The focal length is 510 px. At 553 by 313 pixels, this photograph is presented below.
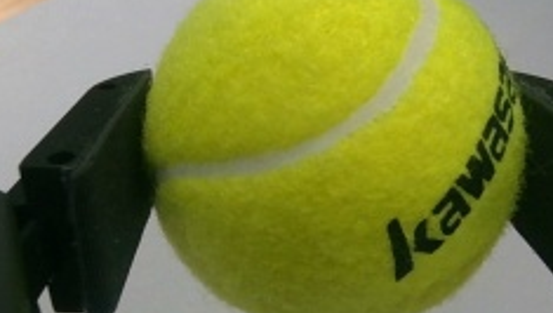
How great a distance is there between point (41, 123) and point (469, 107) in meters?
0.271

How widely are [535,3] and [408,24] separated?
36.7 cm

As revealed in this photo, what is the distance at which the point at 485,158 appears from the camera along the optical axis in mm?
65

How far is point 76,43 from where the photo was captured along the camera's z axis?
32.9 cm

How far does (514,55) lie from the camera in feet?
1.094

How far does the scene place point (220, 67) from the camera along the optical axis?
65 millimetres

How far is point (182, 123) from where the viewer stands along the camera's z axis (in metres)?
0.069

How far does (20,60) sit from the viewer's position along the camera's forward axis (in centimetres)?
31.9

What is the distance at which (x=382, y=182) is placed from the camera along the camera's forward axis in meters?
0.060

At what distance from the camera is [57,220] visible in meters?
0.074

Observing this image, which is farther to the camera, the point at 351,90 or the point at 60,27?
the point at 60,27

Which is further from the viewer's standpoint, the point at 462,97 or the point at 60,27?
the point at 60,27

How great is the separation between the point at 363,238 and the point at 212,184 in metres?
0.020

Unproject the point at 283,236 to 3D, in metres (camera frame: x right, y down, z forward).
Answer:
(0.001, 0.010, 0.063)

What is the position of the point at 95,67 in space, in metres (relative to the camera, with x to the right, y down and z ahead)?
(-0.111, -0.055, 0.315)

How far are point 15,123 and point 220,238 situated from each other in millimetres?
258

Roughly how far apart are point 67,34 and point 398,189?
0.324 m

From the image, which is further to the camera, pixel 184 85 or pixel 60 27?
pixel 60 27

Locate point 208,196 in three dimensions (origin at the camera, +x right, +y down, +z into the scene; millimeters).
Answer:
(-9, 5, 67)

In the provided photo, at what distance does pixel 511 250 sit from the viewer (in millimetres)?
244

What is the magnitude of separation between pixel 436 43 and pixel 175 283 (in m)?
0.192
